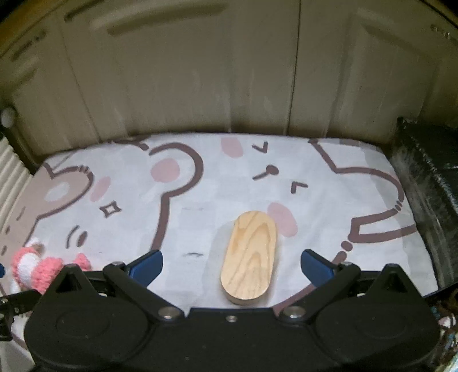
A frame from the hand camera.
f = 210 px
### Is the width of the oval wooden block located at <248, 257> above 0.09 metres?
Nope

